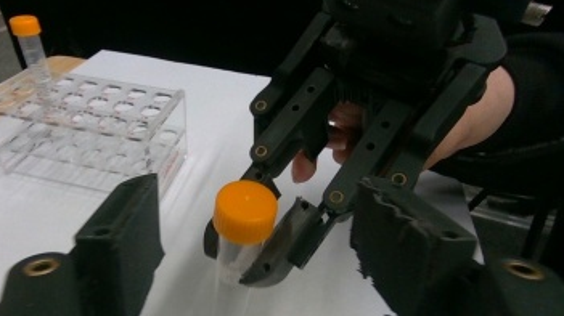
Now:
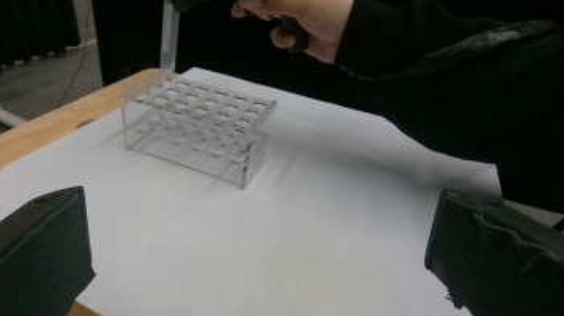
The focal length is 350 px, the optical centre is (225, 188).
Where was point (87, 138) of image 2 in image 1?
out of view
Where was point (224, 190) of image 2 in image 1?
hidden
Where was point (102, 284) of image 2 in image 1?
out of view
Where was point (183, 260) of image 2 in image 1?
out of view
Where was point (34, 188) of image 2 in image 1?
out of view
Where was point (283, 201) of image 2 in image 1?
[206, 215]
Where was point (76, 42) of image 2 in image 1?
out of view
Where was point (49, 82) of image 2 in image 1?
out of view
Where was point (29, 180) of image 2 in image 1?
out of view
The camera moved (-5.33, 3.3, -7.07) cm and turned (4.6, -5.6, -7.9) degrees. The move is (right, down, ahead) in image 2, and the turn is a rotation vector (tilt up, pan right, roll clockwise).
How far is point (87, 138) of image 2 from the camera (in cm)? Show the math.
In image 1: out of view, so can't triangulate
Depth by eye ≈ 42.9 cm
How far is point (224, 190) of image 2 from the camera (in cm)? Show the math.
In image 1: hidden, so can't triangulate
Depth by eye ≈ 37.3 cm
